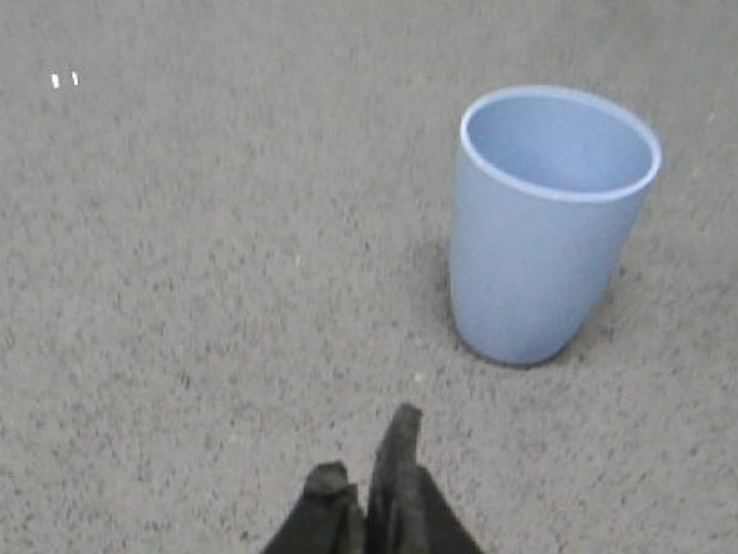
(1) Estimate the blue cup seen at column 556, row 172's real width, not how big it looks in the image.
Solution: 7.2 cm
(2) Actual length of the blue cup seen at column 556, row 172, please.
Solution: 11.8 cm
